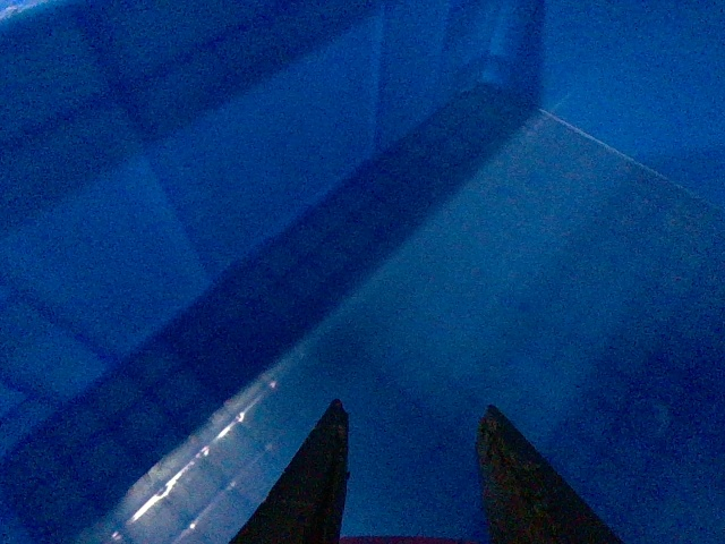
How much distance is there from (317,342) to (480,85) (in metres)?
0.241

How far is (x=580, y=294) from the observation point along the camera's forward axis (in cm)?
26.9

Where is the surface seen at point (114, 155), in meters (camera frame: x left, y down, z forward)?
(0.087, -0.046, 0.155)

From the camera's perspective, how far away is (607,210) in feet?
0.984

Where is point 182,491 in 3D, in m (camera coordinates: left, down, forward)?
(0.084, 0.093, 0.207)

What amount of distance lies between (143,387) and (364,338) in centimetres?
11.5

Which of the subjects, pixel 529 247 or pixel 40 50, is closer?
pixel 40 50

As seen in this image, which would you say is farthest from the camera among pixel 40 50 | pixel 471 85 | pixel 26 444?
pixel 471 85

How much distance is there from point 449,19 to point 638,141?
16.2 cm

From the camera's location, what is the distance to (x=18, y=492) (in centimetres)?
20.3

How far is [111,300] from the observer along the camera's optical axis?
0.646ft

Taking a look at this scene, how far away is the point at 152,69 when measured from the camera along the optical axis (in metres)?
0.146

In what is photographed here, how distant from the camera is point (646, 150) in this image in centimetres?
32.2

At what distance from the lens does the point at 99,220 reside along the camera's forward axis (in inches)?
6.53

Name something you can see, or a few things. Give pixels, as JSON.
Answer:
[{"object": "red block", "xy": [395, 540]}]

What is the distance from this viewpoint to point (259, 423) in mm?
224

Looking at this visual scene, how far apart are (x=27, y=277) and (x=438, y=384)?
185mm

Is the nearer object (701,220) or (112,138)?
(112,138)
